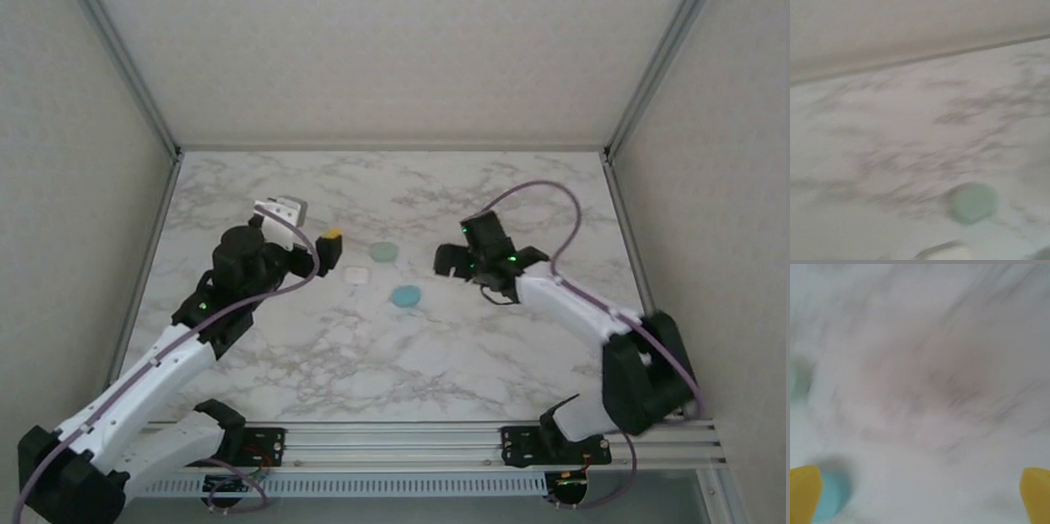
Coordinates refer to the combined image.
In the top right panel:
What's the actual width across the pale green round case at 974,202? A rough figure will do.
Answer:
Approximately 6 cm.
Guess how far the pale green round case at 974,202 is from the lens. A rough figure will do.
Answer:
About 38 cm.
